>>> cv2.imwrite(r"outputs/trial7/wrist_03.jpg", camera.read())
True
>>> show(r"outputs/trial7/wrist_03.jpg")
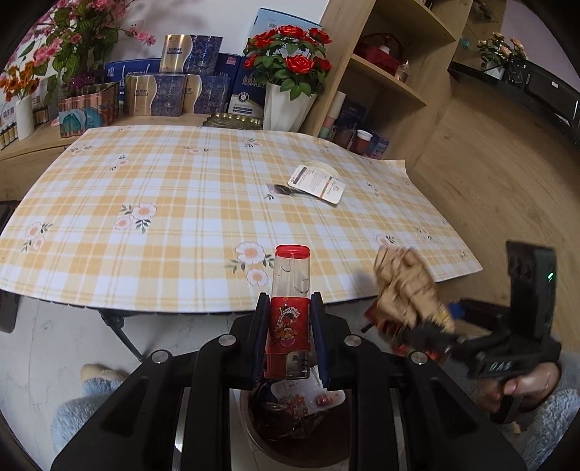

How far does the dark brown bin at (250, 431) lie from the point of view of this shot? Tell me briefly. The dark brown bin at (250, 431) sits about 23.9 cm away.
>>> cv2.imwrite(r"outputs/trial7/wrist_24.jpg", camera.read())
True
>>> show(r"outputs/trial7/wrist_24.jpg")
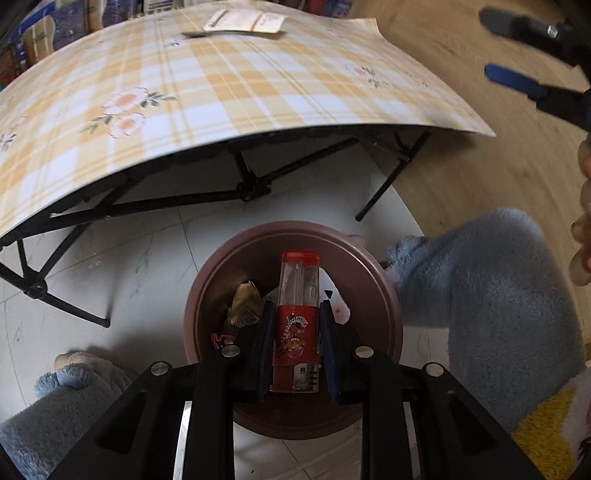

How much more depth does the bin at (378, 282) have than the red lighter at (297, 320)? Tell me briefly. My estimate is 18.0 cm.
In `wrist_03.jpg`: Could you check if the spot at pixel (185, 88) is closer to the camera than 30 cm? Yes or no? no
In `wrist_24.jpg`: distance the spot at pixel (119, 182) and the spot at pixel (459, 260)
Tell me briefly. The distance is about 36.3 cm.
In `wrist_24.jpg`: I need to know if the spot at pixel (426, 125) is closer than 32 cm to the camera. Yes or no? yes
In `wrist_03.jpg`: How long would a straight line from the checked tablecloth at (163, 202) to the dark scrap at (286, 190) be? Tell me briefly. About 22.3 cm apart.
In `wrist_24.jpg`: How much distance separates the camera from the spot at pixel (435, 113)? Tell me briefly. Looks like 25.7 cm.
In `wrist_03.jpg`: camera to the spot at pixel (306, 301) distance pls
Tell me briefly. The camera is 11.8 cm from the spot at pixel (306, 301).
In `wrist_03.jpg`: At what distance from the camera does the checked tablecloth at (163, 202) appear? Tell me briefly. About 29.8 cm.
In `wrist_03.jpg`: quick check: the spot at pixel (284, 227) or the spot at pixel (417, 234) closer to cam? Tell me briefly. The closer one is the spot at pixel (284, 227).
